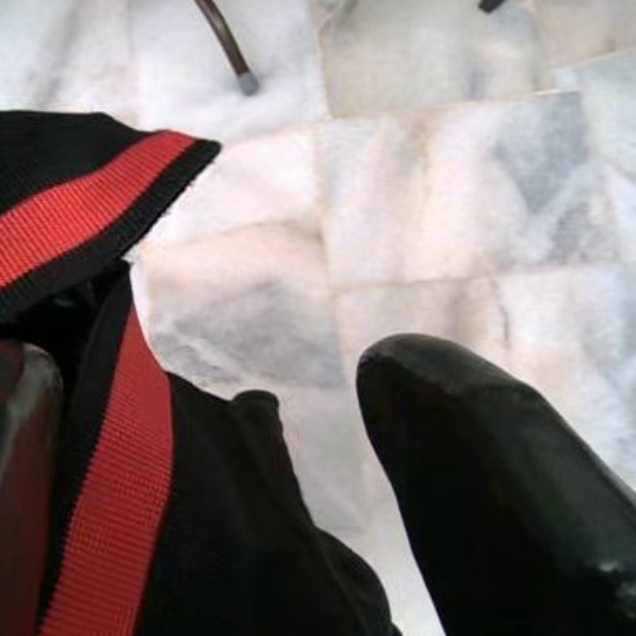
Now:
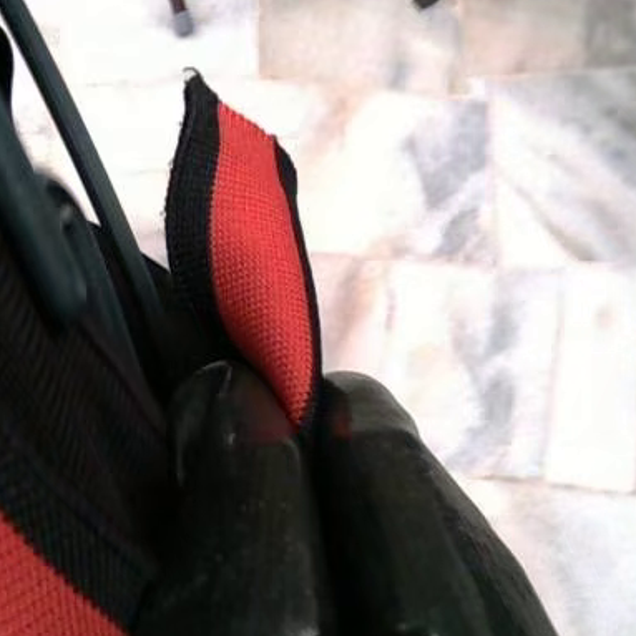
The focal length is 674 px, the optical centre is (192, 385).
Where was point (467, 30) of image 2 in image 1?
[543, 21]
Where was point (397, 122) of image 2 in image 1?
[481, 132]
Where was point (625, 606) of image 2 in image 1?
out of view
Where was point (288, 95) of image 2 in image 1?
[362, 129]
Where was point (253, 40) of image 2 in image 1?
[319, 84]
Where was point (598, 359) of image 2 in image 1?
out of view
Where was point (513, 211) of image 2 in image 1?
[629, 199]
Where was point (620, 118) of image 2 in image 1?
out of view
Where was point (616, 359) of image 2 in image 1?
out of view
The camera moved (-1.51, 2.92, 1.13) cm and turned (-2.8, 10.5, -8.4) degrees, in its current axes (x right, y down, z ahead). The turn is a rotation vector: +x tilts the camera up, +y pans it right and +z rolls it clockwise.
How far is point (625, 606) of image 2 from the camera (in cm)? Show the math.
Match in image 1: out of view, so can't triangulate
Depth ≈ 74.3 cm
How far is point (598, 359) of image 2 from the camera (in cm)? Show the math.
Match in image 1: out of view, so can't triangulate
Depth ≈ 82.2 cm
